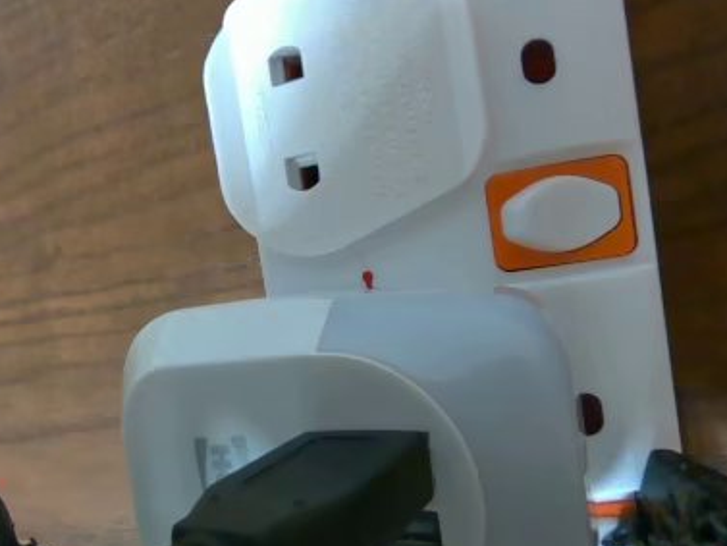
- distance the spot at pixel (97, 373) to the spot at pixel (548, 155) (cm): 13.2
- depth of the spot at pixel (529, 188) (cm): 10.1
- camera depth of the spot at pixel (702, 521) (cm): 8.2
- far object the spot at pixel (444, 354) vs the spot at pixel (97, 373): spot at pixel (97, 373)
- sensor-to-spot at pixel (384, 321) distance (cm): 8.1
